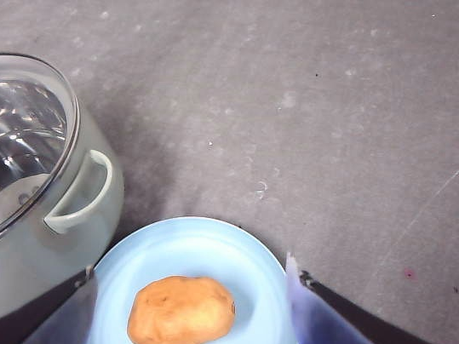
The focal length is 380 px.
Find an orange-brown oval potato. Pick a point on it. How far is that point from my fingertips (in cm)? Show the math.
Where the fingertips would meet: pixel (192, 277), depth ≈ 13.4 cm
Orange-brown oval potato: pixel (180, 312), depth ≈ 30.0 cm
Forward = object depth − fingertip depth = 30.0 − 13.4 = 16.6 cm
Right of the fingertips ≈ -1.0 cm
Down from the fingertips ≈ 6.0 cm
Straight-line distance = √(forward² + right² + down²) = √(16.6² + (-1.0)² + 6.0²) = 17.7 cm
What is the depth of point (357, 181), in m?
0.399
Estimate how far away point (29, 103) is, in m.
0.398
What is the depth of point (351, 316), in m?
0.095
